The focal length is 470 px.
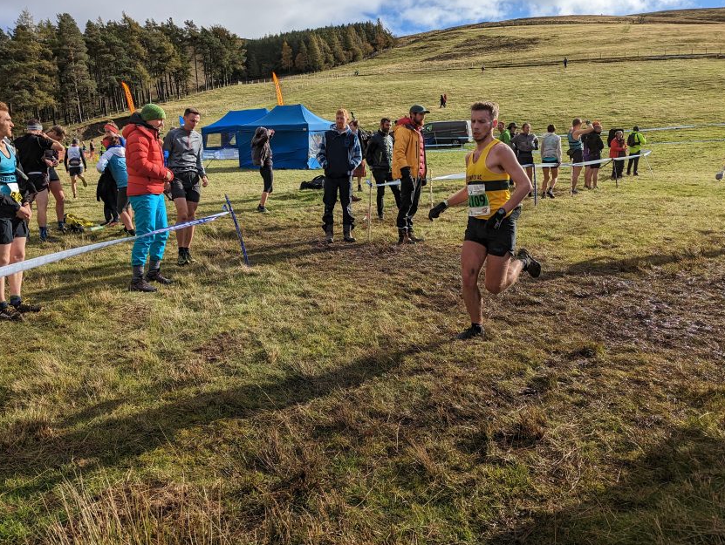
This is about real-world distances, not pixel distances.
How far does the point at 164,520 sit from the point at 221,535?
0.37 m

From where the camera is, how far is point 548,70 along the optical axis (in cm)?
5251

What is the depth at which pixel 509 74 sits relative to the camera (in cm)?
5262

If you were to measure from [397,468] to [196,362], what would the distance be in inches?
82.0

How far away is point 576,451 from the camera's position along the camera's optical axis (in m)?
2.91

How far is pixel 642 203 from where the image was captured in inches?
437

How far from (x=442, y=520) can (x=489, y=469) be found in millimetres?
487

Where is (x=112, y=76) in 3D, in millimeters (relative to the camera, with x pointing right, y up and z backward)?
(-35080, 27577, -63321)

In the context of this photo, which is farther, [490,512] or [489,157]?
[489,157]

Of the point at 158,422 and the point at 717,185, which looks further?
the point at 717,185

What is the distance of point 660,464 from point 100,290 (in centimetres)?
577

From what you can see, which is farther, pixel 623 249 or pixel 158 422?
pixel 623 249

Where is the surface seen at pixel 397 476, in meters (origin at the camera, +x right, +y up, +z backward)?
(0.19, -1.14, -2.70)

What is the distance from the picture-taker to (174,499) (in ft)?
8.02

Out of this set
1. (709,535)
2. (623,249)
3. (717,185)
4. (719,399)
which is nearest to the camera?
(709,535)

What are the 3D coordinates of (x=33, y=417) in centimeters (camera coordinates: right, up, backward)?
(-225, -99, -312)

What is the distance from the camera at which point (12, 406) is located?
10.9 ft

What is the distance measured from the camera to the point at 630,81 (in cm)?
4279

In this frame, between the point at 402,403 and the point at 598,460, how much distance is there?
123cm

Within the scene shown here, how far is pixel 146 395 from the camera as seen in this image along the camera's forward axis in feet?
11.5

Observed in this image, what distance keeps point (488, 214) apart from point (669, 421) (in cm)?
199

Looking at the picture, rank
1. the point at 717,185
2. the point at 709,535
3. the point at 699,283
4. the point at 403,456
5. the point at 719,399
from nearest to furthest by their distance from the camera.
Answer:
1. the point at 709,535
2. the point at 403,456
3. the point at 719,399
4. the point at 699,283
5. the point at 717,185

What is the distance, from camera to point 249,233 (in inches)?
353
